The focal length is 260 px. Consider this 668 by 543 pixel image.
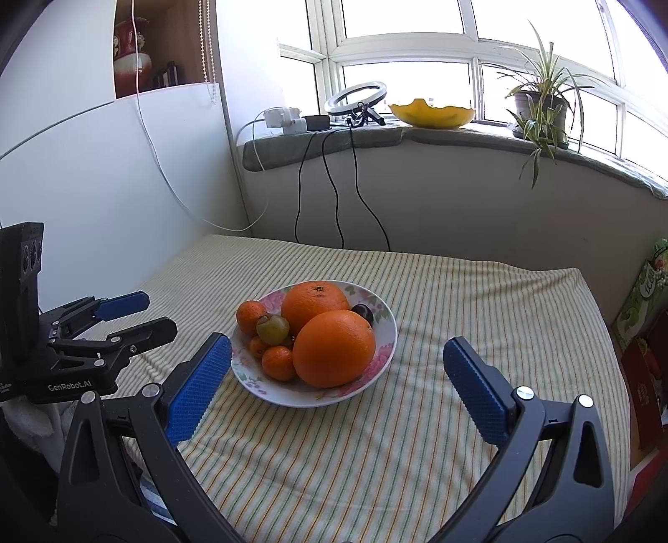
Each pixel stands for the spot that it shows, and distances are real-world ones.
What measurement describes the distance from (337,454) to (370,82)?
1122mm

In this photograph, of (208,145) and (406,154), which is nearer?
(406,154)

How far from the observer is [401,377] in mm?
232

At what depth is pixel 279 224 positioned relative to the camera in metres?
0.670

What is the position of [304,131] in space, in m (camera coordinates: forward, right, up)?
(0.560, -0.075, 0.322)

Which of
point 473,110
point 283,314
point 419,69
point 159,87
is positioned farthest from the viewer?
point 419,69

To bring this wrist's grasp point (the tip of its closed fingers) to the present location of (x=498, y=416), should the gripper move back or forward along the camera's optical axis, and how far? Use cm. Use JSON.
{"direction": "back", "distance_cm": 7.2}

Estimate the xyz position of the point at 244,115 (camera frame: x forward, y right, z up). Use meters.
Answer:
(0.623, -0.266, 0.437)

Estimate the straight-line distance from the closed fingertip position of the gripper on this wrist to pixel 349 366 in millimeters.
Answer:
79

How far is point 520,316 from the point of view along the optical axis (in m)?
0.264

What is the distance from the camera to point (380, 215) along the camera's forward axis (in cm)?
56.1

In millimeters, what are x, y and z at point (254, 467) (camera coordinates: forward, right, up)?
(162, -69, -175)

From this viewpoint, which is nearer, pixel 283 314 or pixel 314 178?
pixel 283 314

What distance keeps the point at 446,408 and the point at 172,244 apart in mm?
608

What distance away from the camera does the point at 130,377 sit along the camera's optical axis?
23.9 centimetres

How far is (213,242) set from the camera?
1.809 ft

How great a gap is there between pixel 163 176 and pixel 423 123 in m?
0.570

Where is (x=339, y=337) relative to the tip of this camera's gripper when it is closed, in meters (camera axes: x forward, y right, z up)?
(0.066, 0.002, -0.020)

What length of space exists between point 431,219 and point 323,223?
0.253 m

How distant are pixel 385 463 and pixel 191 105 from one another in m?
0.749

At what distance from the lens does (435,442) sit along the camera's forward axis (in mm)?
167

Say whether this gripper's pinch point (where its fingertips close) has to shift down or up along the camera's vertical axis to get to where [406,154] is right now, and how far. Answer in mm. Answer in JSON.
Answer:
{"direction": "up", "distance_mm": 257}

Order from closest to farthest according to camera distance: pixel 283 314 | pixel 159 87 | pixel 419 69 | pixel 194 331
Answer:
1. pixel 283 314
2. pixel 194 331
3. pixel 159 87
4. pixel 419 69

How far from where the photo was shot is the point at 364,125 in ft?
1.994

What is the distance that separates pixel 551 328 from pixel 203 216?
29.12 inches

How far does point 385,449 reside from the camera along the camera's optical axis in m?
0.171

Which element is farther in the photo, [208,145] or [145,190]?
[208,145]
